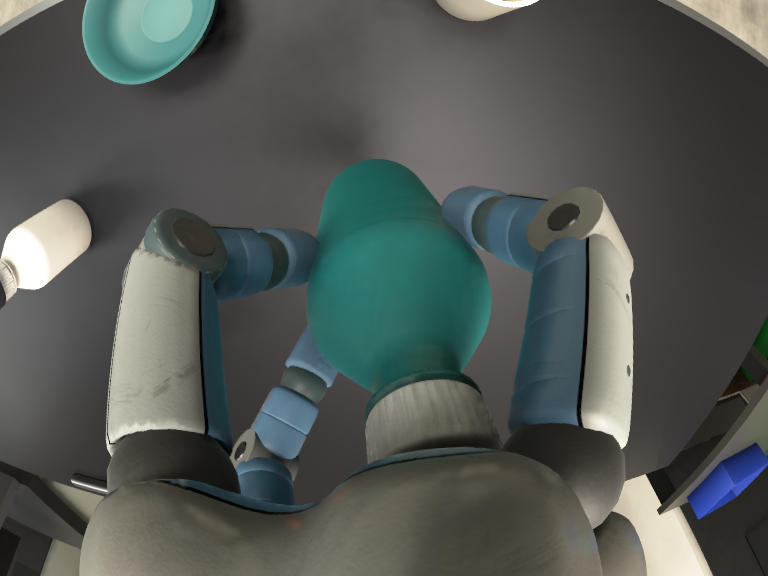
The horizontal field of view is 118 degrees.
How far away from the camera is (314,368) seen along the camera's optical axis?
5.60 inches

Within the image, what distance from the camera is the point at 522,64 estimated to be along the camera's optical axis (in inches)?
10.96

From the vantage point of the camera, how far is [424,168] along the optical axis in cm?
32.7

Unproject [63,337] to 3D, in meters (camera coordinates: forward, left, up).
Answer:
(0.397, 0.467, -0.072)

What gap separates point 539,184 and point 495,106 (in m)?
0.091

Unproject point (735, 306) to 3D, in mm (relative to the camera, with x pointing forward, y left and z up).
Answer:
(457, -635, -33)

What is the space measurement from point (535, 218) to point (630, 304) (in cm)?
3.2

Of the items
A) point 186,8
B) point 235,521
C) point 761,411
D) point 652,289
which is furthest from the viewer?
point 761,411

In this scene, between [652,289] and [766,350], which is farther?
[766,350]

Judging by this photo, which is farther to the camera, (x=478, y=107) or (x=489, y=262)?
(x=489, y=262)

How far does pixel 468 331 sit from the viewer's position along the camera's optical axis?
105 millimetres

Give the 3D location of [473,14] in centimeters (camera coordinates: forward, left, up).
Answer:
(22.8, -6.9, 21.2)

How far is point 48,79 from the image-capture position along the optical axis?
0.232 metres

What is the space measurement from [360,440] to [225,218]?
0.368 meters

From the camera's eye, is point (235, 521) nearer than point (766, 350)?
Yes

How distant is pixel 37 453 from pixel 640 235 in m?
1.278

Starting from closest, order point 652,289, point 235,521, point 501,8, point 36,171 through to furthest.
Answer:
point 235,521, point 501,8, point 36,171, point 652,289

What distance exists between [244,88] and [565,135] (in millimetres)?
303

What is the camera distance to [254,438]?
12.4 cm

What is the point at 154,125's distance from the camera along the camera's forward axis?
0.281 meters

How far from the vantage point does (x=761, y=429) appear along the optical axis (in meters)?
0.829

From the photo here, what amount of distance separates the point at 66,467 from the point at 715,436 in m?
3.138

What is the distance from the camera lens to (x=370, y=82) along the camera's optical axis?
0.284 metres
